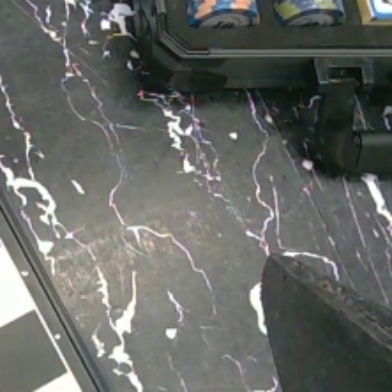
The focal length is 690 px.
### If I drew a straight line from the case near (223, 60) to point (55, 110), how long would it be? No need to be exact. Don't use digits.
four inches

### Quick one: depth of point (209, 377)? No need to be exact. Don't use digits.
fifteen inches

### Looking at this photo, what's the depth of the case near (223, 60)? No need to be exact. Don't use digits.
fifteen inches

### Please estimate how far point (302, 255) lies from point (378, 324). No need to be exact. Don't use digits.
twelve inches

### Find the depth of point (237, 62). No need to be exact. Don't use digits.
fifteen inches

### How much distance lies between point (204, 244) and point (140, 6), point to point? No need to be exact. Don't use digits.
six inches

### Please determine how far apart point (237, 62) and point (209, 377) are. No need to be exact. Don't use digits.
seven inches

